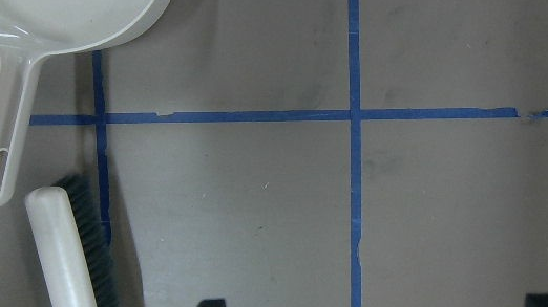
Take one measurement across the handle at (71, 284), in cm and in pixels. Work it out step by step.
True size: about 3.4 cm
Edges: (49, 291), (89, 280)
Size in pixels = sqrt((89 - 49)^2 + (291 - 280)^2) = 41 px
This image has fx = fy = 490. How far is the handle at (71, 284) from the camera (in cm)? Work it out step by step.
Distance = focal length * true size / size in pixels = 490 * 3.4 / 41 = 40.6 cm
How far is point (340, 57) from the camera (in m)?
0.457
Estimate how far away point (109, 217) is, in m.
0.475
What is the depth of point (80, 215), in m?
0.449
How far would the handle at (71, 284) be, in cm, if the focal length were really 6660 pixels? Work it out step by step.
Distance = focal length * true size / size in pixels = 6660 * 3.4 / 41 = 552.3 cm
